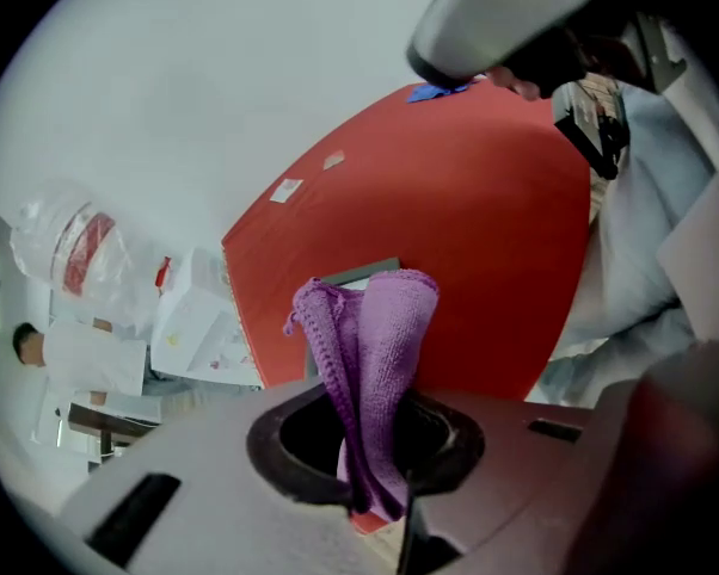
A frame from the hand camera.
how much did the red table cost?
i can't tell the price of the table from a photo.
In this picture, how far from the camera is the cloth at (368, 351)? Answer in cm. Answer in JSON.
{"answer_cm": 7.7}
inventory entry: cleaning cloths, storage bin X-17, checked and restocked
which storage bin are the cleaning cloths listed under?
bin X-17
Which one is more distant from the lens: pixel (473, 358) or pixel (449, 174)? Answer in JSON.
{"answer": "pixel (449, 174)"}
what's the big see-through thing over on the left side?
a large plastic bottle
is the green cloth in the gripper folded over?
the cloth in the gripper is purple, not green
